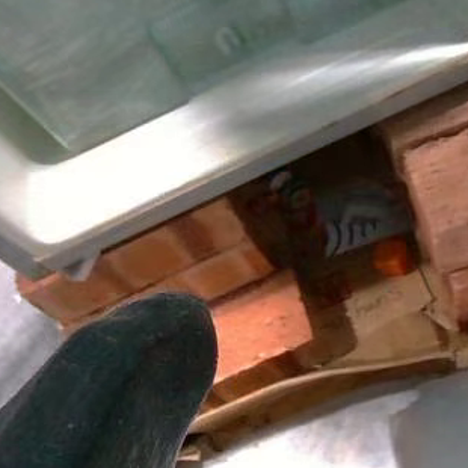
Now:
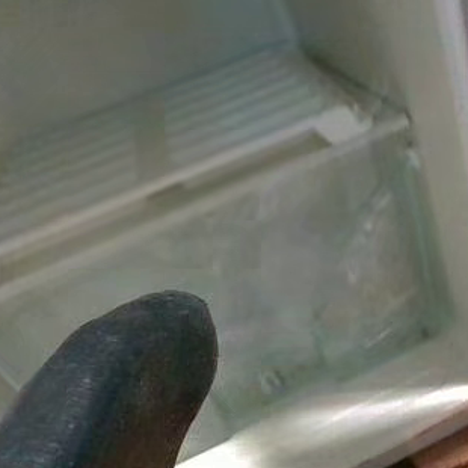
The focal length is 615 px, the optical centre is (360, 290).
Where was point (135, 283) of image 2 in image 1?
out of view
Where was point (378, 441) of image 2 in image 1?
[344, 103]
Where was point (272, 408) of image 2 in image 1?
[231, 70]
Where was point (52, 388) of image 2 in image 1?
on the gripper
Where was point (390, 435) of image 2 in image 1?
[357, 97]
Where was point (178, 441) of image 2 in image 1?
on the gripper
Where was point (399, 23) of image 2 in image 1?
out of view
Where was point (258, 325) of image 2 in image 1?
out of view
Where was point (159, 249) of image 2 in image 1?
out of view
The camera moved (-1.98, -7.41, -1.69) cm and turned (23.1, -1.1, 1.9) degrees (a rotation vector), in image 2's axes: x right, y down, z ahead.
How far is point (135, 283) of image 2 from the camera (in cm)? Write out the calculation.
Match in image 1: out of view, so can't triangulate
Depth ≈ 45.5 cm
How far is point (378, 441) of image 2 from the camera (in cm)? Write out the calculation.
Match in image 1: (344, 103)
Lens distortion: small
Corrected for the turn = (344, 103) rotated by (-23.1, 1.1, -1.9) degrees = (354, 357)
Shift in y = 357 − 441 = -84 px
Pixels from centre = 357 − 290 = 67 px
Depth = (focal length × move down − pixels from centre × move ahead) / shift = (615 × (-7.41) − 67 × (-1.69)) / (-84) = (-4557.15 − (-113.23)) / (-84) = -4443.92 / (-84) = 52.9 cm
